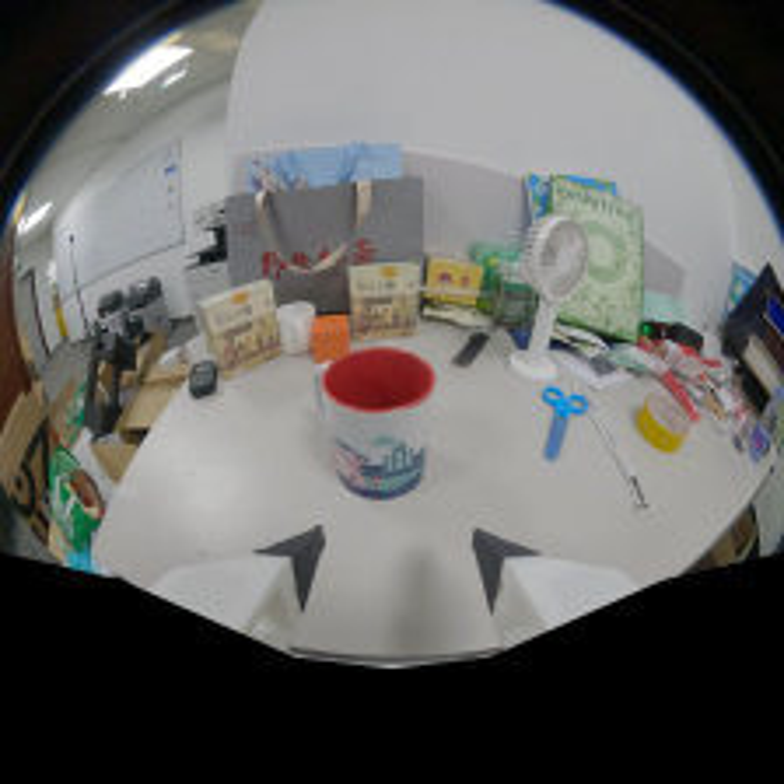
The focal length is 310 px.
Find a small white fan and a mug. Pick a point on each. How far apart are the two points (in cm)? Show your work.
Small white fan: pixel (558, 246), depth: about 27.8 cm
Mug: pixel (393, 435), depth: about 19.3 cm
Offset in the image plane: about 26.8 cm
Depth offset = 27.8 - 19.3 = 8.5 cm
Distance = sqrt(offset in the image plane^2 + depth offset^2) = sqrt(26.8^2 + 8.5^2) = 28.1 cm
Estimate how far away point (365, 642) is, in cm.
14.2
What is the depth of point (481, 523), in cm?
21.4
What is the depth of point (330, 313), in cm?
47.7
